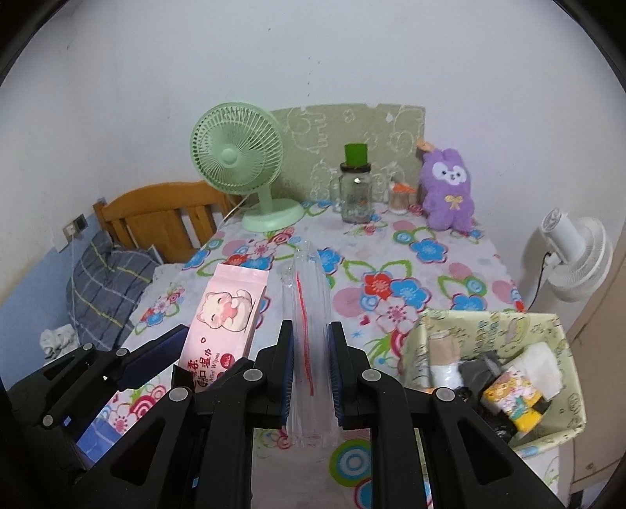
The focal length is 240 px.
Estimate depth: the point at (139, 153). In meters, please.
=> 0.690
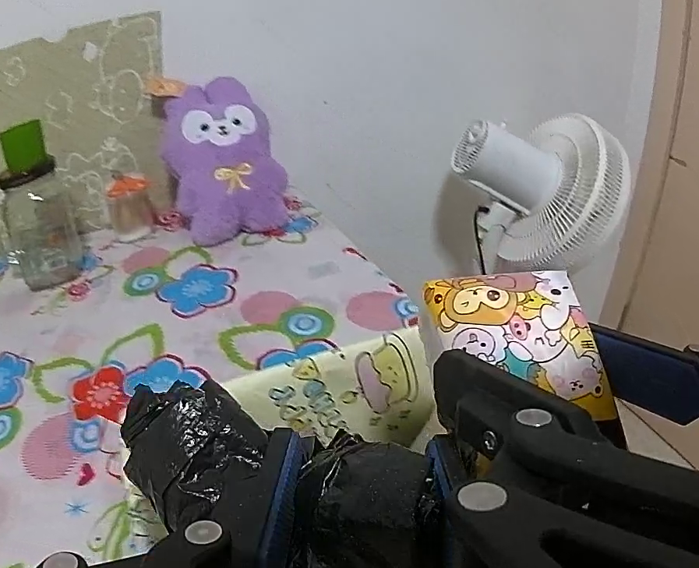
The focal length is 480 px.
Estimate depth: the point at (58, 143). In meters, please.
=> 0.529
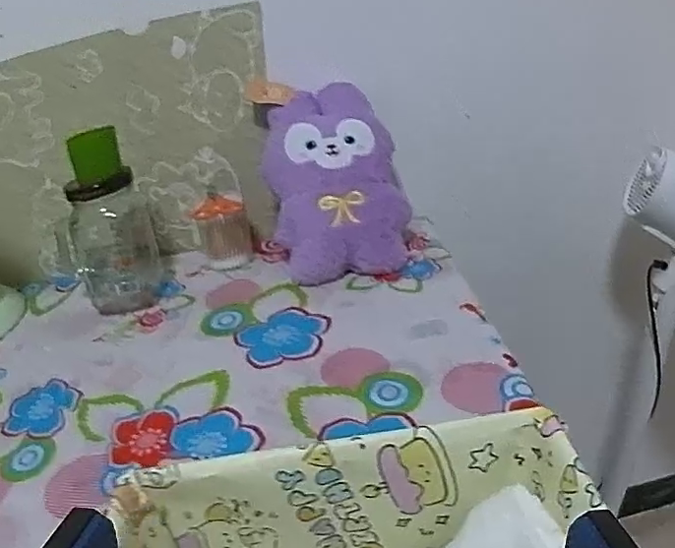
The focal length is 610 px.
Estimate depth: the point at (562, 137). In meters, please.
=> 0.724
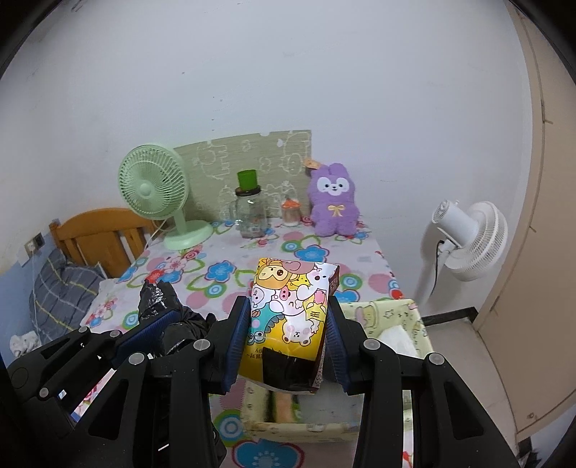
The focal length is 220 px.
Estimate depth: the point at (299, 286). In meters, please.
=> 0.114
